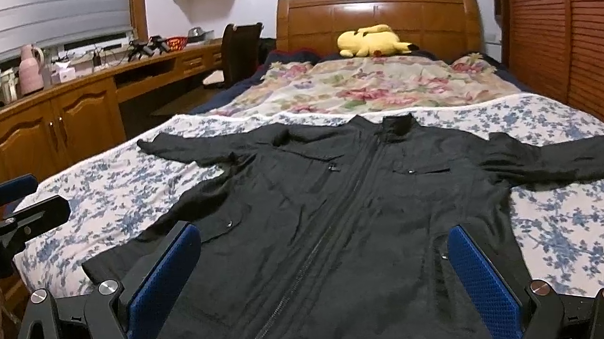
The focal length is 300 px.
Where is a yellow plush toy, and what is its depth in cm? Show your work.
Location: (369, 41)
Edge pixels: (337, 42), (399, 39)
Span in pixels = √((399 − 337)² + (42 − 39)²) = 62 px
Real span ≈ 37.6 cm
Distance = focal length × real span / span in pixels = 300 × 37.6 / 62 = 181.9 cm
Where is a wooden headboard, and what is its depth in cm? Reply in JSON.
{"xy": [440, 22], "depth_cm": 172.3}
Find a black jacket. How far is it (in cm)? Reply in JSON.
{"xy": [324, 300], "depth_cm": 25.4}
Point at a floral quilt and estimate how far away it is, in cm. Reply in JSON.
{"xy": [388, 90], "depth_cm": 116.8}
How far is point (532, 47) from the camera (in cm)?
110.2
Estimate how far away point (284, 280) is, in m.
0.284
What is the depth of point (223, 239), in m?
0.366
